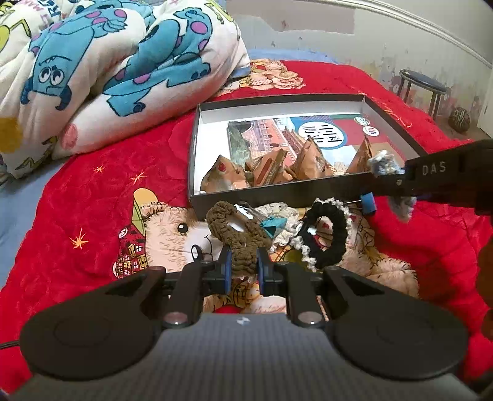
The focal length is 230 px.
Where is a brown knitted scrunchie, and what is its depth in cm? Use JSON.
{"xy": [237, 234], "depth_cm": 15.4}
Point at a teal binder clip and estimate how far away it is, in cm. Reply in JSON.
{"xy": [273, 225], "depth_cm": 20.5}
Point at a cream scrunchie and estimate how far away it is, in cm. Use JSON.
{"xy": [283, 212], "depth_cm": 22.6}
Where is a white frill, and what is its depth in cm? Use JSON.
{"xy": [326, 237], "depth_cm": 21.8}
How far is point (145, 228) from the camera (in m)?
0.240
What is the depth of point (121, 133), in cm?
36.9
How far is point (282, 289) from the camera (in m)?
0.095
